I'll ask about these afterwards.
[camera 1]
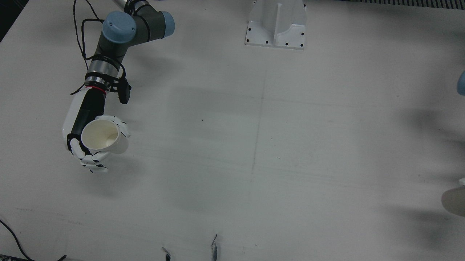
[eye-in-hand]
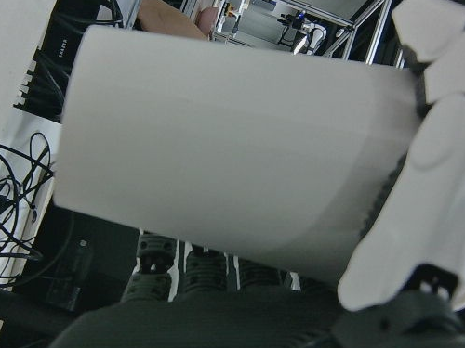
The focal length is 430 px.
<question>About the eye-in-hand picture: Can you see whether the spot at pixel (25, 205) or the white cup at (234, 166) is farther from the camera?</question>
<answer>the spot at pixel (25, 205)</answer>
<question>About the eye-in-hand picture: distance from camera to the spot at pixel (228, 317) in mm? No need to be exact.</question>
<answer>around 88 mm</answer>
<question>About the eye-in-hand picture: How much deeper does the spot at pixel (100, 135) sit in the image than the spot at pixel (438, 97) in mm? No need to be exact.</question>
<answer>around 32 mm</answer>
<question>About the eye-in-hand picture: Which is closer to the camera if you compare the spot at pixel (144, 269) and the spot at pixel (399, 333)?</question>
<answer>the spot at pixel (399, 333)</answer>
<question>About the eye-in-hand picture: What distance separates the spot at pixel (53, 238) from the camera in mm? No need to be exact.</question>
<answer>around 630 mm</answer>
